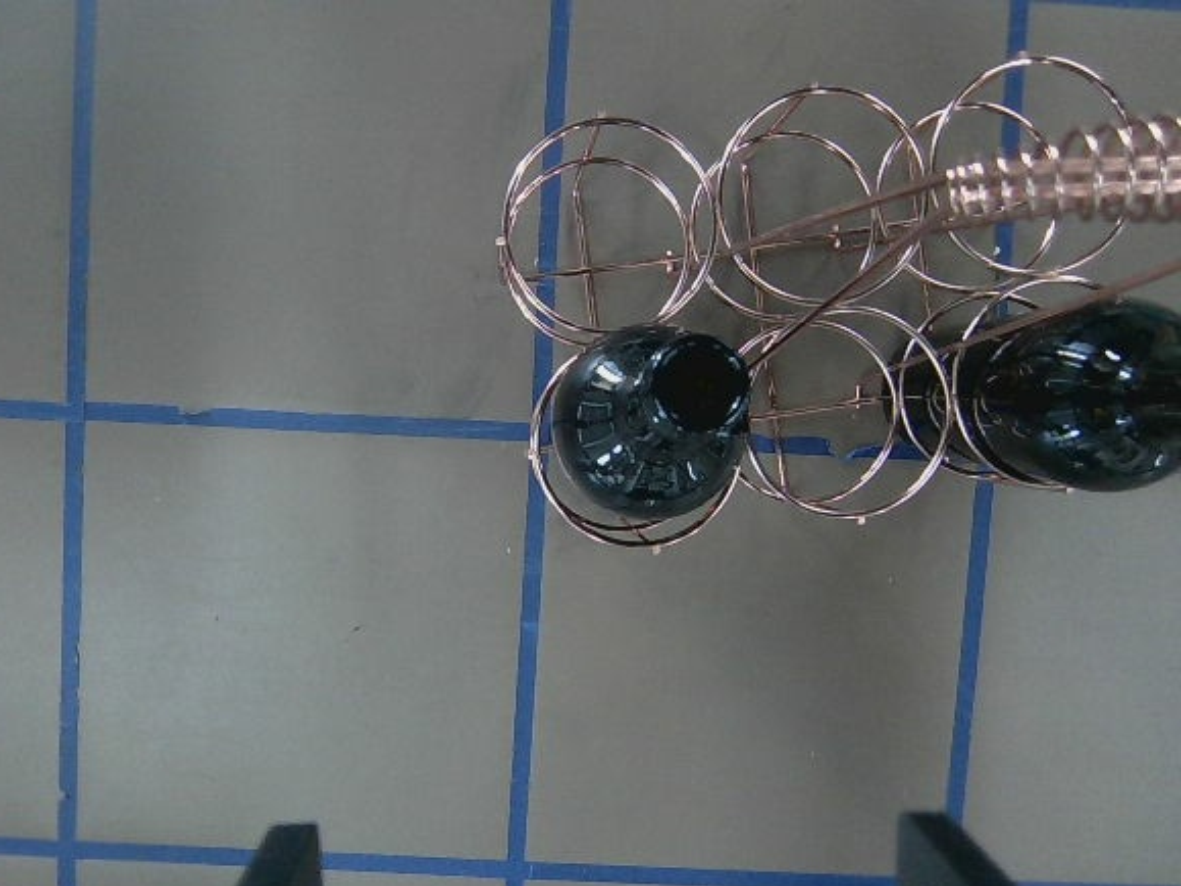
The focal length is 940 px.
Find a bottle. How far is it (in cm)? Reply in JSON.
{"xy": [621, 386], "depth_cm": 30.1}
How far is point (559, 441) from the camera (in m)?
0.35
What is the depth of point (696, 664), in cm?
50.6
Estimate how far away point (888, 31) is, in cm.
48.4
